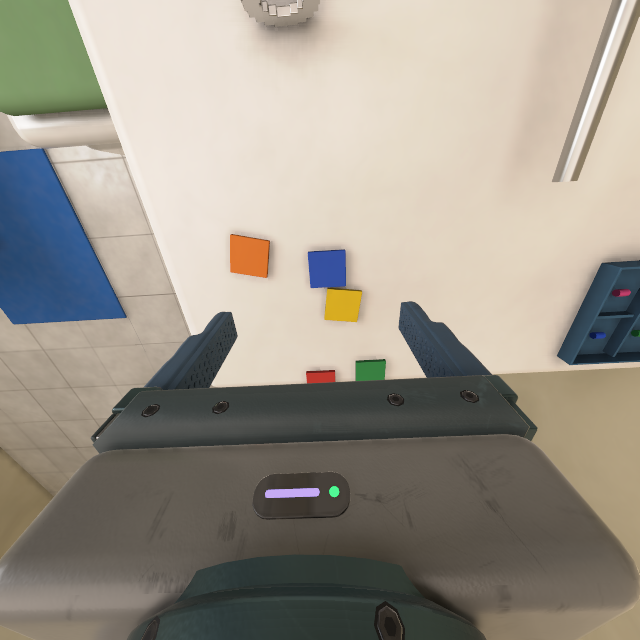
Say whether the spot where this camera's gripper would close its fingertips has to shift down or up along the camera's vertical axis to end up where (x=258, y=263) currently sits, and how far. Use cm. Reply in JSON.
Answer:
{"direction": "up", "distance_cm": 6.6}

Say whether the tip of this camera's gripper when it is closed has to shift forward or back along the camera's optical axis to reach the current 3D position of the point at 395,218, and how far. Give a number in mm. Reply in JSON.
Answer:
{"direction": "forward", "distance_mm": 103}

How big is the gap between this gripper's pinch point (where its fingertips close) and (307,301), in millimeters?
153

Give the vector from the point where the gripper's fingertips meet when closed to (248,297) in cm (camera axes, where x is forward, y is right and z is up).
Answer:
(14.8, -9.0, 2.9)

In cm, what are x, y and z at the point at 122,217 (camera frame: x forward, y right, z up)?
(110.0, -89.7, 46.6)

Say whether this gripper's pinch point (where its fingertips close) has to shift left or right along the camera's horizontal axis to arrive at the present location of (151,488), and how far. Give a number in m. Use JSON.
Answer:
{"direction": "left", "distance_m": 0.033}

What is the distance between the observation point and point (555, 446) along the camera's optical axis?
1.077 m

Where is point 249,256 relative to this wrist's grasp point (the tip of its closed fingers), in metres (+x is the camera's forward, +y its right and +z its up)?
(0.117, -0.079, 0.074)

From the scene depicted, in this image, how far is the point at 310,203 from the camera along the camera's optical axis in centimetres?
26.0

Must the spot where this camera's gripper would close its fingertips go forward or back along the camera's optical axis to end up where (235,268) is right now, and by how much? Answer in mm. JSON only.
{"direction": "forward", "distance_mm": 124}

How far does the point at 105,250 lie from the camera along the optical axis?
1169 mm

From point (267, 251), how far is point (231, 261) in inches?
1.77

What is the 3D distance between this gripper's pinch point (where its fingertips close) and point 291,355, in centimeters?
20.2

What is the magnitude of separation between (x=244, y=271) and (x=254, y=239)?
40mm

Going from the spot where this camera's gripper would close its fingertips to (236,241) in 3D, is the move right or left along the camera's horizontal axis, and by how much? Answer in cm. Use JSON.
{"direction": "left", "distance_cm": 9.2}

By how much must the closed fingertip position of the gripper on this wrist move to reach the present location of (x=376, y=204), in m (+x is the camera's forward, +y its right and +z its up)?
(0.097, 0.063, 0.124)

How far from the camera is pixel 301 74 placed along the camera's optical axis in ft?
0.696

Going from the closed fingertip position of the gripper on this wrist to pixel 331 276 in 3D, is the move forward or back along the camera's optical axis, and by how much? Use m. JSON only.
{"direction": "forward", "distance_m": 0.128}

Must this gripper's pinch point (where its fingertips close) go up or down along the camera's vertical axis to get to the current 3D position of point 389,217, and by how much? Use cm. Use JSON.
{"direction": "up", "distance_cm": 11.3}

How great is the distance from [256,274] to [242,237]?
0.144ft
